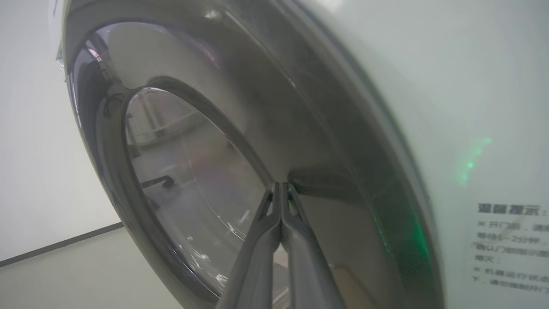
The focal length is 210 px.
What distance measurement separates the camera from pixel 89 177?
4.356 feet

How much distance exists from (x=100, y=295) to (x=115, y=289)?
0.172 feet

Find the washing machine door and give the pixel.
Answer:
[317, 137]

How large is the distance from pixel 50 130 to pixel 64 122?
0.100 m

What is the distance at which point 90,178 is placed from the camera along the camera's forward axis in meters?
1.329

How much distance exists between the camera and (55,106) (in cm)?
118.8

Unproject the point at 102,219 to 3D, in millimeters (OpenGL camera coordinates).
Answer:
(-1159, -455, -1409)

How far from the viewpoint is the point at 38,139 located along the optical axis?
3.906 ft

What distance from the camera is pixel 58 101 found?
1.186m

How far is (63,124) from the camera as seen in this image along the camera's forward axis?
1.222 m

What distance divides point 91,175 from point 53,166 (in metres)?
0.220

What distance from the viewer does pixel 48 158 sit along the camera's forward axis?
4.064 feet

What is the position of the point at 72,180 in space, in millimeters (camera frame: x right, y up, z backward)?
(-1281, -181, -1311)

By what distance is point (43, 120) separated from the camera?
1183mm
